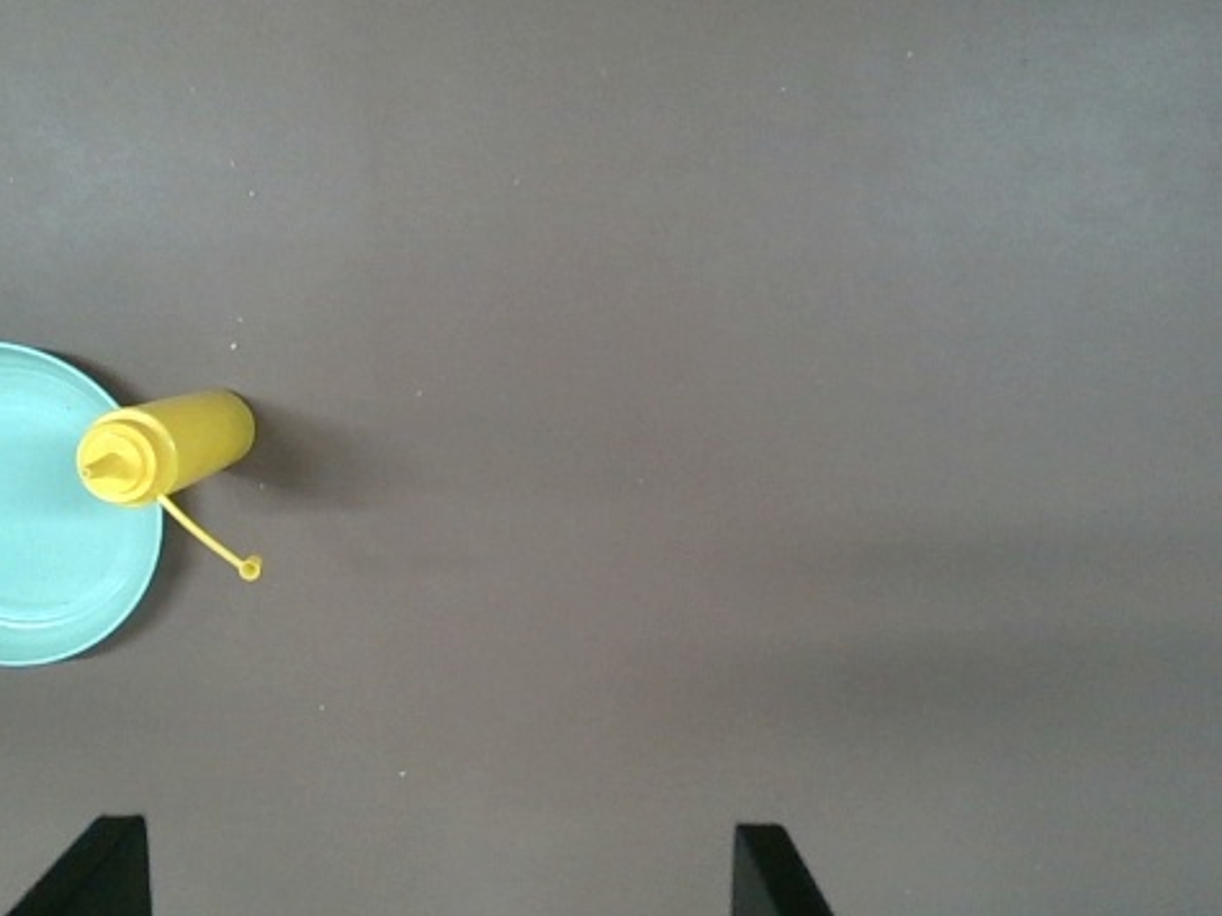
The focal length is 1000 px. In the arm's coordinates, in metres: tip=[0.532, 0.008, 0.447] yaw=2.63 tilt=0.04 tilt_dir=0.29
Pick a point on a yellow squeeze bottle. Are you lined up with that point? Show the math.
Yellow squeeze bottle: pixel (140, 454)
Going straight down, the gripper lands at: (514, 472)
Gap right in the picture ≈ -0.167 m
Gap up in the picture ≈ 0.031 m
Picture right, in the arm's axes = (cos(yaw), sin(yaw)) = (cos(2.63), sin(2.63)) = (-0.872, 0.490)
Picture up, in the arm's axes = (-sin(yaw), cos(yaw)) = (-0.490, -0.872)
Move = gap right × picture right + gap up × picture up = -0.167 × (-0.872, 0.490) + 0.031 × (-0.490, -0.872) = (0.130, -0.109) m
Target = tip + move = (0.532, 0.008) + (0.130, -0.109) = (0.662, -0.101) m
Distance to move = √(0.130² + (-0.109)²) = 0.170 m
Lined up (within 0.02 m)? 0.170 ≥ 0.02, so no
